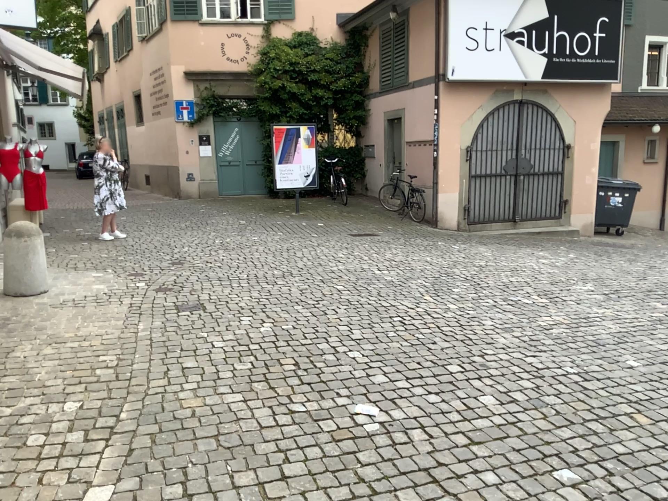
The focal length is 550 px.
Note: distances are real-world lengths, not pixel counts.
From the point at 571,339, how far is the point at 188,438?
10.4 ft

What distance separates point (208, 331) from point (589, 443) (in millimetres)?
2769

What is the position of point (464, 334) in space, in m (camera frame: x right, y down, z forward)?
(1.11, 0.68, 4.51)

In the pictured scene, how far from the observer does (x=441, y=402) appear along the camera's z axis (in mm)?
3277

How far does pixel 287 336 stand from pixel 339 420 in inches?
54.1

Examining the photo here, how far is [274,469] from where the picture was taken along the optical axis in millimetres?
2533

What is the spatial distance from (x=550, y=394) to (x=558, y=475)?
3.04 feet

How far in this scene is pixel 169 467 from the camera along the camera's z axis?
2.54 metres

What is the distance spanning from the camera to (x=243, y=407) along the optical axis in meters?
3.12

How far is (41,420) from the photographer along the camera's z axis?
9.52 ft

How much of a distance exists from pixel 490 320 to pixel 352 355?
1547 millimetres

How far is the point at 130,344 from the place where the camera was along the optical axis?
13.1 ft

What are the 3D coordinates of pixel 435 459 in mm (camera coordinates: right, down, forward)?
(520, 1009, 2676)

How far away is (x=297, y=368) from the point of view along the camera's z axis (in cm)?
370

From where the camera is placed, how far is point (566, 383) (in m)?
3.62

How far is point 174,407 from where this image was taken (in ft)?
10.2

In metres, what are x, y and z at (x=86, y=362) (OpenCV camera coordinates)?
(-1.60, 0.74, 3.65)
